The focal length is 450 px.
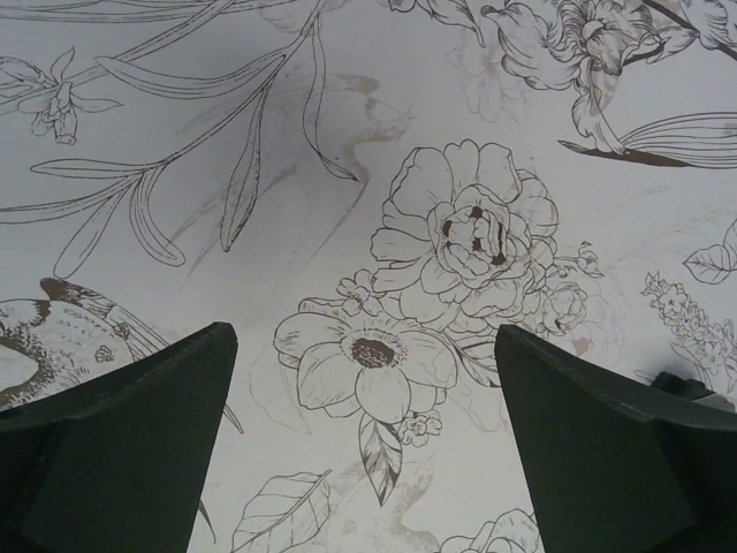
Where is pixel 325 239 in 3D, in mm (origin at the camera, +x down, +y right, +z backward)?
(-19, -21, -221)

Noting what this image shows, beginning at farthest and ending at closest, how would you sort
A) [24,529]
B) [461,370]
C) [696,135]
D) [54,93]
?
[696,135]
[461,370]
[54,93]
[24,529]

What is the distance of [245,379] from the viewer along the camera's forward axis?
21.5 cm

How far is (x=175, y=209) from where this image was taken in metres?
0.201

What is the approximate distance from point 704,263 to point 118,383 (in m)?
0.333

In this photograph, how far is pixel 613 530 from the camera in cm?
8.1

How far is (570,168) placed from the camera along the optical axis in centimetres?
25.6

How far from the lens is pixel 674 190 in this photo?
0.277 meters

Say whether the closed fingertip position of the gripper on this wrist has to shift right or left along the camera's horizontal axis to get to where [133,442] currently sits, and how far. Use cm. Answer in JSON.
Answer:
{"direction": "left", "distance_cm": 3.9}

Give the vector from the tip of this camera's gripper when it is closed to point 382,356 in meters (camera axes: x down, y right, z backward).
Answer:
(0.022, 0.013, -0.083)

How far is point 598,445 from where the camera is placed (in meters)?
0.085

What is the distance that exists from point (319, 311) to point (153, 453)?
0.132m

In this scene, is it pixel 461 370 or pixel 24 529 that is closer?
pixel 24 529

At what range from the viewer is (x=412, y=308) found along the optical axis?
0.773 ft

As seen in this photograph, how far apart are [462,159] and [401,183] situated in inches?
1.45

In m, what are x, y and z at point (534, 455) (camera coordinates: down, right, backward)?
(0.046, 0.043, -0.116)

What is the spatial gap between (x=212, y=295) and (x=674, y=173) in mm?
279

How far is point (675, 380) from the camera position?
28.3 cm

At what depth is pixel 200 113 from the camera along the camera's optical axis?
0.660 ft

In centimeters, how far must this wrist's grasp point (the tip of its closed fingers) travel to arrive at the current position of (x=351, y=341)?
7.9

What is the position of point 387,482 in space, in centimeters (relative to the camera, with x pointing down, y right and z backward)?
(10.8, 1.0, -23.9)

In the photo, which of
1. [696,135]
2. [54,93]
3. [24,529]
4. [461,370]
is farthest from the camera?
[696,135]

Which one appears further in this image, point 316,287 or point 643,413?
point 316,287

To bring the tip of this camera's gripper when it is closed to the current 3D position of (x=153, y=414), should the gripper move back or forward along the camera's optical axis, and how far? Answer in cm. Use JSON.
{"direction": "back", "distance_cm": 5.6}

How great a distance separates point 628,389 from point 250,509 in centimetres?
19.4

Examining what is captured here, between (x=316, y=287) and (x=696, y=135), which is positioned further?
(x=696, y=135)
